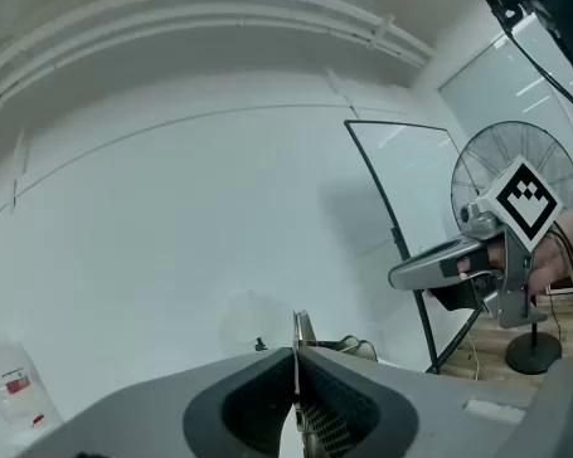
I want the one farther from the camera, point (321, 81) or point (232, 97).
Point (321, 81), it's more distant.

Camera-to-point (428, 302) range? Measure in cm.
Its depth is about 107.6 centimeters.

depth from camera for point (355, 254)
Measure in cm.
103.3 centimeters from the camera.

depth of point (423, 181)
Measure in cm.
Its depth is about 98.7 centimeters.

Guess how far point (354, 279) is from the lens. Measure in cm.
Depth: 99.0 centimeters.

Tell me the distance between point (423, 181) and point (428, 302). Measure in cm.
Straight line: 83.1 centimeters.

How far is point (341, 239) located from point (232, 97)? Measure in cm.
That's roughly 117.0 centimeters.

